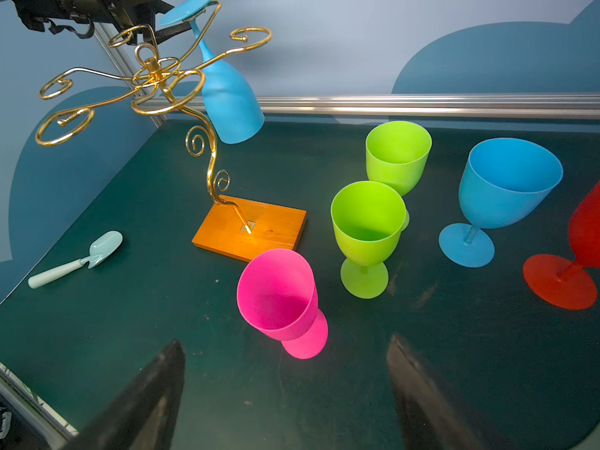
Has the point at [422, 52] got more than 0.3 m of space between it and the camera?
Yes.
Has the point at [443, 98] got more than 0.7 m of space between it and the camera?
No.
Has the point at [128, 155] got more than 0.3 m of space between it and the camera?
Yes.
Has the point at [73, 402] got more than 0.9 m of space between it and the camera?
No.
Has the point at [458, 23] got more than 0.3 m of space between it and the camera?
Yes.
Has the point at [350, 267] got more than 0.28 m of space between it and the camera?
Yes.
